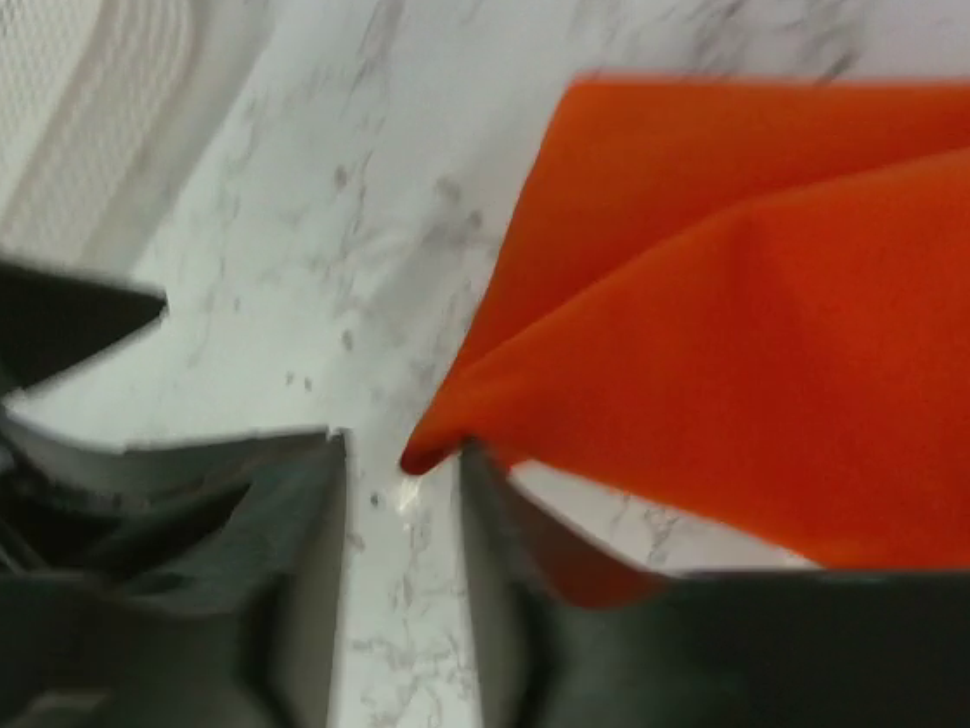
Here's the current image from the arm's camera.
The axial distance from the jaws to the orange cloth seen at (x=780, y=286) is 3.1 in.
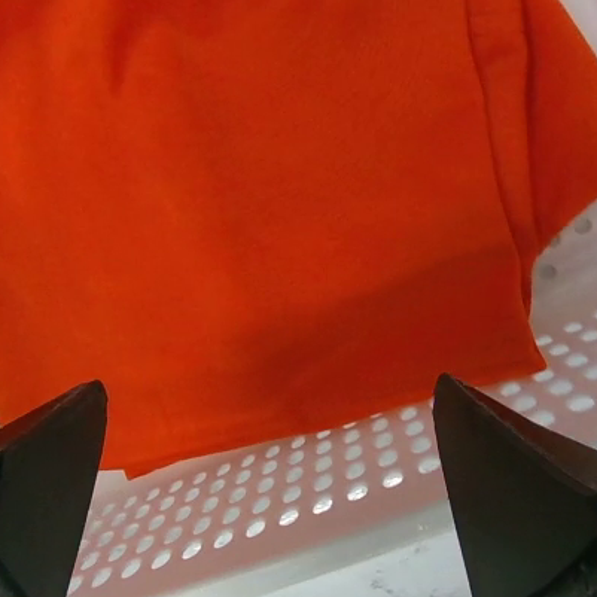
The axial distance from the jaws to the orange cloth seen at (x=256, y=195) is 3.8 in.
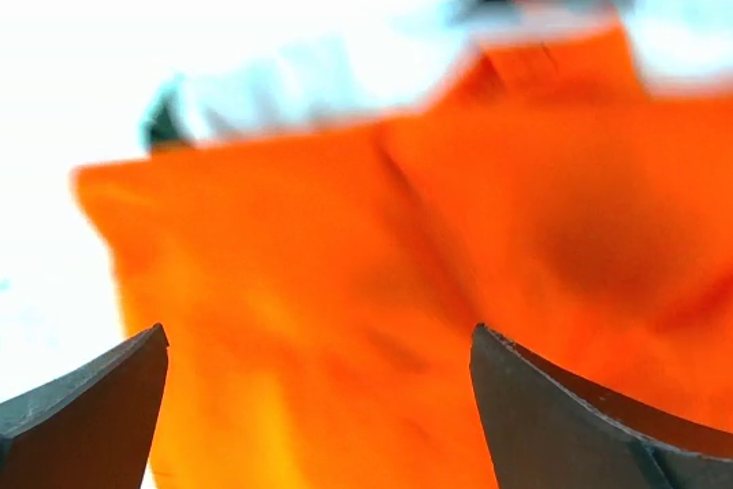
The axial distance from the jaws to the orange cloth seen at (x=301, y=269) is 1.6 in.
